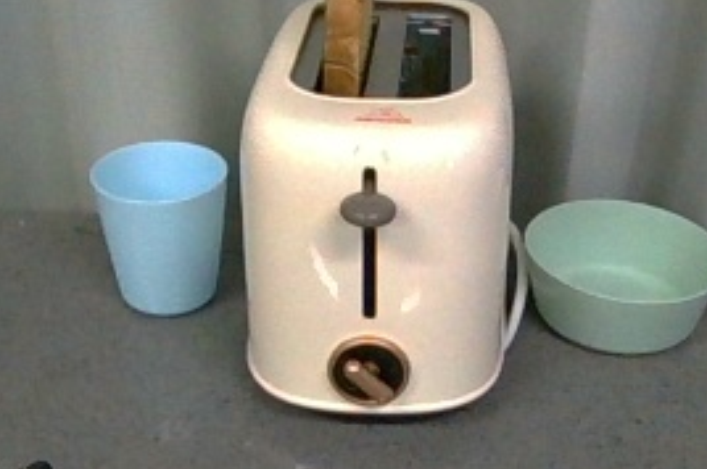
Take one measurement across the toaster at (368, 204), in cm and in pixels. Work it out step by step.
Physical span ~ 12.3 cm
Opposite edges: (244, 211), (510, 198)
Apparent span = sqrt((510 - 244)**2 + (211 - 198)**2) = 266 px
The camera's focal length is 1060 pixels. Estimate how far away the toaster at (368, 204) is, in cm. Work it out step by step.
Depth = focal length * physical span / apparent span = 1060 * 12.3 / 266 = 49.0 cm
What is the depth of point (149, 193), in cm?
64.7
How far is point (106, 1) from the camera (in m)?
0.637
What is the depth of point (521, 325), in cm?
63.6
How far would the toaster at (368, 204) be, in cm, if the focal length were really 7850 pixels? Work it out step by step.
Depth = focal length * physical span / apparent span = 7850 * 12.3 / 266 = 363.0 cm
